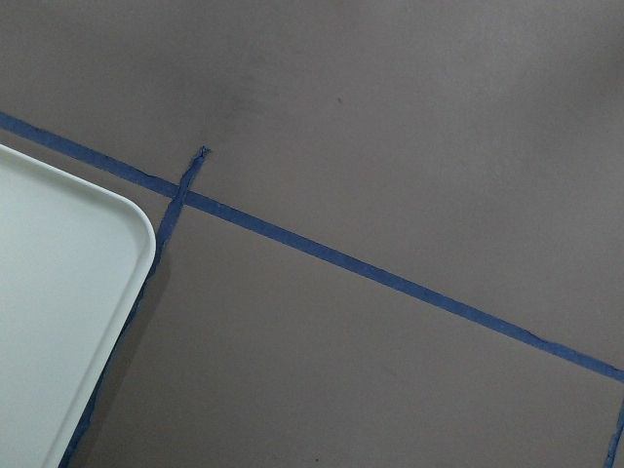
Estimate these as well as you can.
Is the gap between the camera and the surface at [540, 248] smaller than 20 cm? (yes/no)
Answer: No
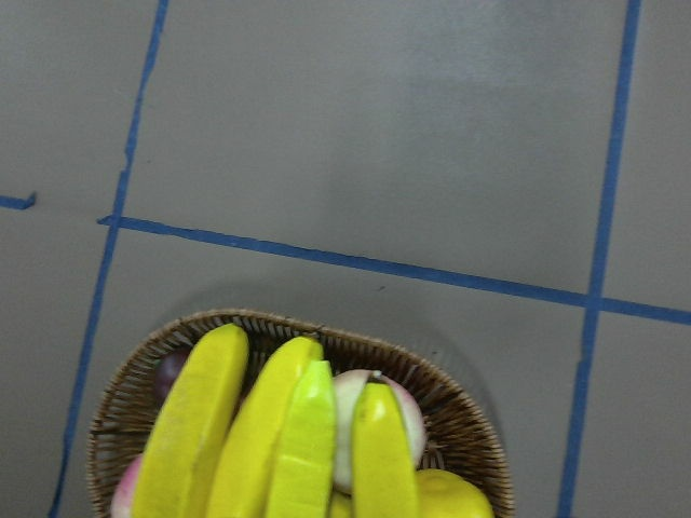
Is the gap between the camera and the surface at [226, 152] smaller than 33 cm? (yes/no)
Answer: No
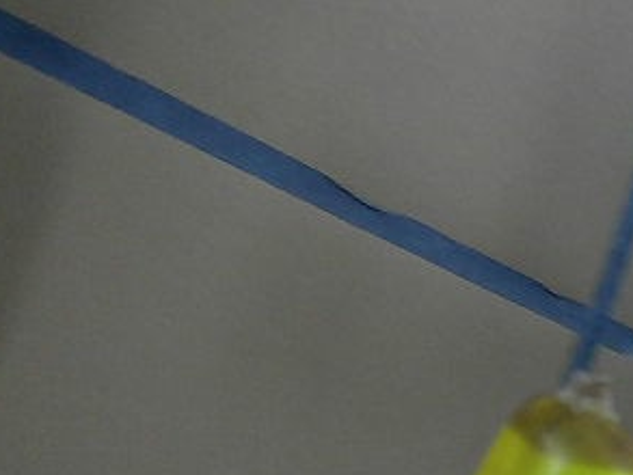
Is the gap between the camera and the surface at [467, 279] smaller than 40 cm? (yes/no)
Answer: Yes
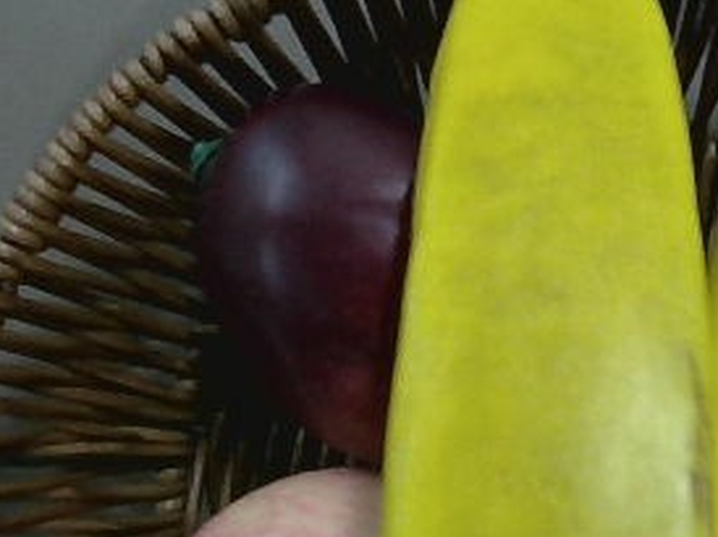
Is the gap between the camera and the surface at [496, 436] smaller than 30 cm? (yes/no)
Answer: Yes
